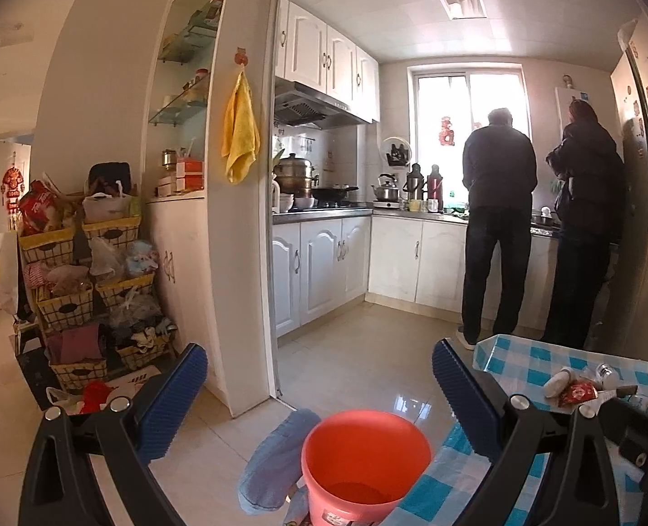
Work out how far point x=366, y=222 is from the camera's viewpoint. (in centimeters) 207.6
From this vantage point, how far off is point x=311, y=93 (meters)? 1.447
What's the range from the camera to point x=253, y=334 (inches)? 39.6
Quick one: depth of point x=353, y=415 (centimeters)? 43.0
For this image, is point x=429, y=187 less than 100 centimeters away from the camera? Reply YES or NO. NO
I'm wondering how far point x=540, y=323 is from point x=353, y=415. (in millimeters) 1756
